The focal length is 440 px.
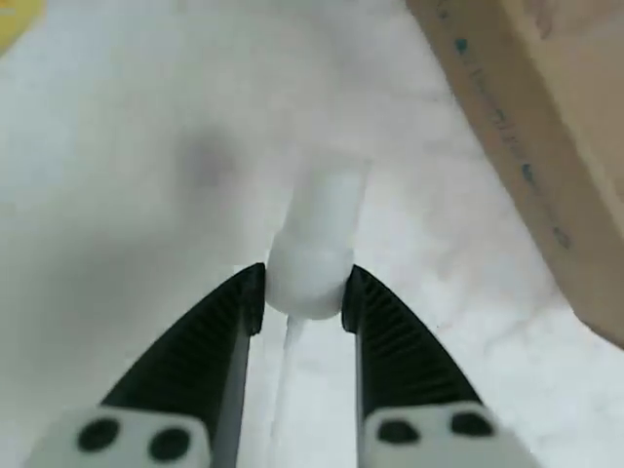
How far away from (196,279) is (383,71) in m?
0.11

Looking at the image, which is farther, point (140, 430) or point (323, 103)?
point (323, 103)

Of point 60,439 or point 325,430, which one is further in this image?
point 325,430

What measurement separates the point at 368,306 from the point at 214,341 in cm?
4.1

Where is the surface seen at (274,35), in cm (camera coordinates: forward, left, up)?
(16.6, 1.7, 7.5)

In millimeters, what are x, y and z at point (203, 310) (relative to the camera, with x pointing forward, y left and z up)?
(113, 30, -20)

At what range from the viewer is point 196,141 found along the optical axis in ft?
0.55

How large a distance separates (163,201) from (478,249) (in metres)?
0.12

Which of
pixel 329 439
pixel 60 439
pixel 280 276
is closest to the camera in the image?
pixel 60 439

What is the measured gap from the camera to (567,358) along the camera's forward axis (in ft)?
0.59

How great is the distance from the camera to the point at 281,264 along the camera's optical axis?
132 mm

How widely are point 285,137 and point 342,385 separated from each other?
0.335 feet

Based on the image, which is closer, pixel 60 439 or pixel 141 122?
pixel 60 439

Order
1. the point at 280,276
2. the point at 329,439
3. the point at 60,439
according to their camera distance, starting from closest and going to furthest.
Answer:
1. the point at 60,439
2. the point at 280,276
3. the point at 329,439

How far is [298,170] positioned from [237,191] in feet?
0.08

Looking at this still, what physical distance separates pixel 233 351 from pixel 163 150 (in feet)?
0.32

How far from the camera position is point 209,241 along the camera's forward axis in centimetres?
17.1

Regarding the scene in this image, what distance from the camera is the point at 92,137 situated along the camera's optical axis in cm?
16.5

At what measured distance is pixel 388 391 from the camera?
0.09 metres

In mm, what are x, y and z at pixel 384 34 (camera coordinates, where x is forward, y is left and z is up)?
(166, -24, 75)

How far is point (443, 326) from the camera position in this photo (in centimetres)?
17.9

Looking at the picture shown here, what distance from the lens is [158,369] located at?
0.09m

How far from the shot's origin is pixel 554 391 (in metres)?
0.18
